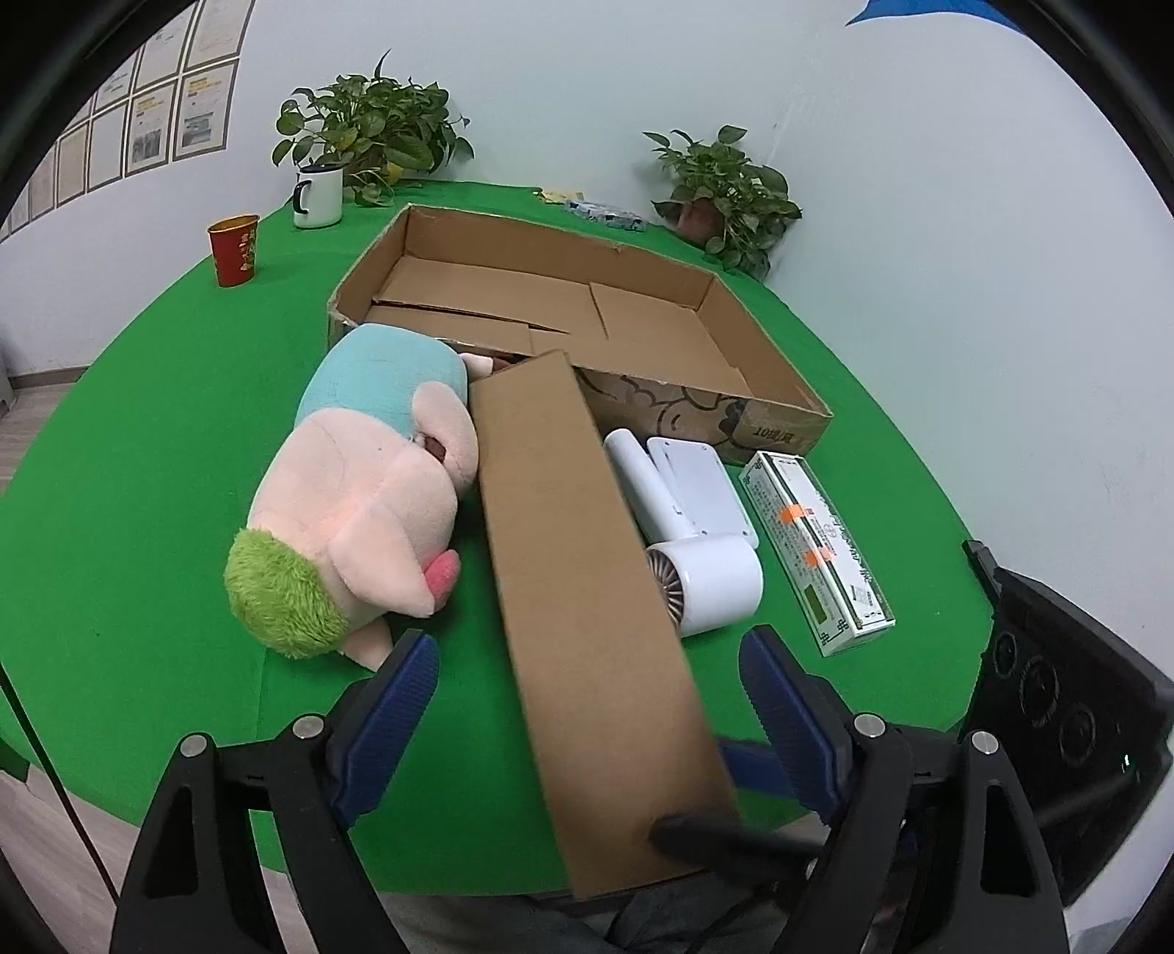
**Question:** For someone standing in front of the camera and facing it, is the plush toy to their right or left? Return JSON.
**Answer:** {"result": "right"}

**Question:** If someone said the white cylinder at (711, 577) is farther from the camera than the white mug, would they be wrong or right? Return JSON.
**Answer:** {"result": "wrong"}

**Question:** If someone meant to list the white cylinder at (711, 577) and the plush toy from right to left but mistakenly went left to right, which would they name first, the plush toy or the white cylinder at (711, 577)? Return JSON.
**Answer:** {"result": "the plush toy"}

**Question:** If every pixel's y is replaced by the image height minus y, which side of the white mug does the white cylinder at (711, 577) land on, left or right? Return JSON.
**Answer:** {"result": "right"}

**Question:** Cropping away the upper part of the picture bit by bit, which of the white mug or the plush toy is the last to remain? Return JSON.
**Answer:** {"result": "the plush toy"}

**Question:** In a y-up frame laid over the photo, is the y component of the offset vector from the white mug toward the white cylinder at (711, 577) positive or negative? Return JSON.
**Answer:** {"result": "negative"}

